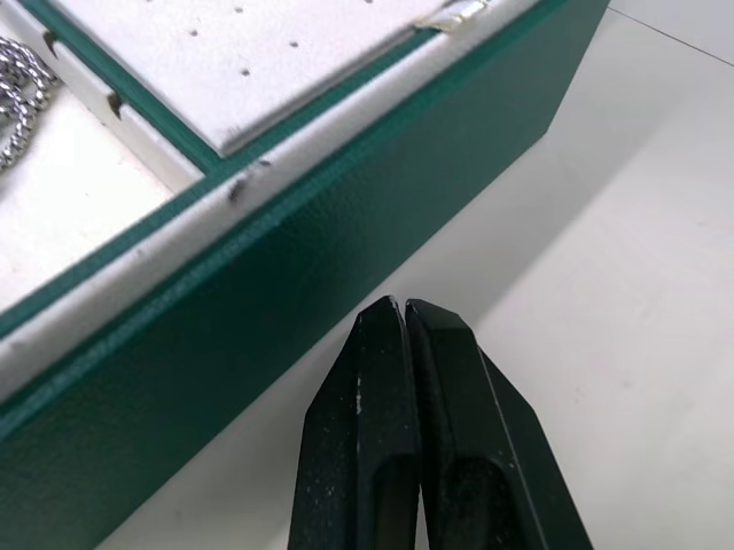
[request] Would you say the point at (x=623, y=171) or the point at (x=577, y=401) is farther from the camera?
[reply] The point at (x=623, y=171)
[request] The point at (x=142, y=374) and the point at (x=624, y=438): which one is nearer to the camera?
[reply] The point at (x=142, y=374)
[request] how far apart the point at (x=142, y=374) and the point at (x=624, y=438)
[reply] ~3.9 inches
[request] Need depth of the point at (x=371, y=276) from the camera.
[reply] ~4.1 inches
